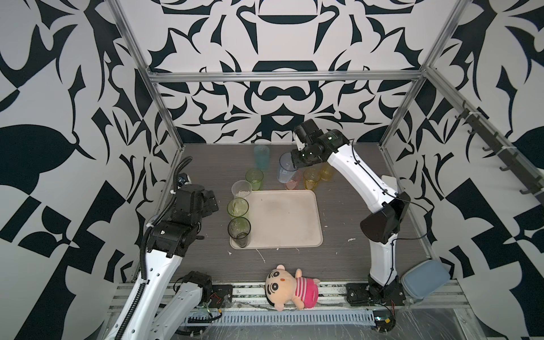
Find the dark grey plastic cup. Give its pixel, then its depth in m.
(239, 231), 0.873 m
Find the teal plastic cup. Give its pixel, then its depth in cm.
(261, 153), 108.9 cm
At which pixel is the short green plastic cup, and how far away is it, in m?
(255, 177), 1.071 m
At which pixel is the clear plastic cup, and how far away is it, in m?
(240, 188), 0.906 m
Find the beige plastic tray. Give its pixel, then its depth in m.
(280, 219), 0.936 m
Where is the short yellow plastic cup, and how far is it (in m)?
(310, 178), 1.059 m
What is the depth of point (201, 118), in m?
1.15
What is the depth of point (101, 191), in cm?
69.8
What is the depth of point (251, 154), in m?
1.01
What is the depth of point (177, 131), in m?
1.22
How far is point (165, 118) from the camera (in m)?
1.11
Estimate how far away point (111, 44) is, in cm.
77.0
